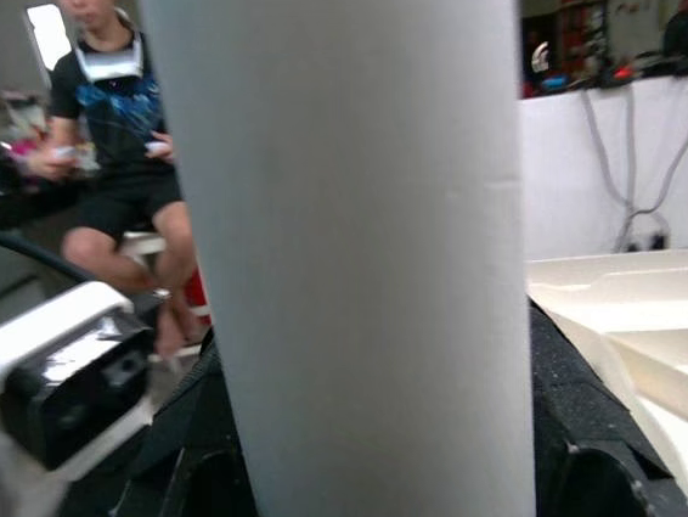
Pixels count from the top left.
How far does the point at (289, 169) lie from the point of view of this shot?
Maybe 1.9 in.

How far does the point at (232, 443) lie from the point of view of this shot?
Maybe 2.4 in.

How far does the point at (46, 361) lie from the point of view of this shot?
Maybe 5.3 in.

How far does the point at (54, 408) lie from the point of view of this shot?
Maybe 5.2 in.

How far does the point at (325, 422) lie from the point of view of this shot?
Maybe 2.2 in.

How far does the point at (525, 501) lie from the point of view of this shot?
Maybe 2.4 in.

